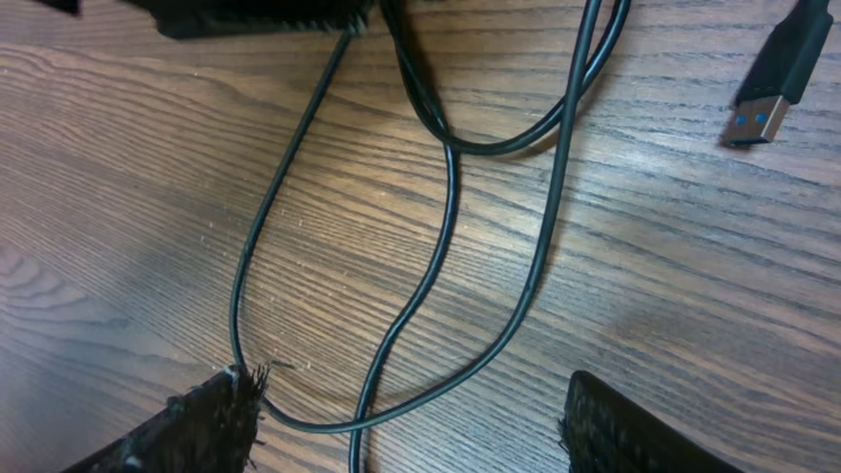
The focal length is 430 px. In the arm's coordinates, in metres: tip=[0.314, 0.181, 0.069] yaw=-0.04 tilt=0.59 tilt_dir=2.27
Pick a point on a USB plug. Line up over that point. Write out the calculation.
USB plug: pixel (775, 83)
Going straight down, the gripper lands at: (500, 324)
Error right in the image: about 0.082 m
Error up in the image: about 0.078 m
Image right, in the arm's axes = (cos(yaw), sin(yaw)) = (cos(-0.04), sin(-0.04)) = (0.999, -0.040)
Image up, in the arm's axes = (-sin(yaw), cos(yaw)) = (0.040, 0.999)
Move = error right * image right + error up * image up = 0.082 * (0.999, -0.040) + 0.078 * (0.040, 0.999) = (0.085, 0.075) m
Goal = tip + move = (0.314, 0.181) + (0.085, 0.075) = (0.399, 0.256) m
Distance to move = sqrt(0.085^2 + 0.075^2) = 0.113 m
Lined up to begin with (within 0.02 m)? 0.113 >= 0.02, so no
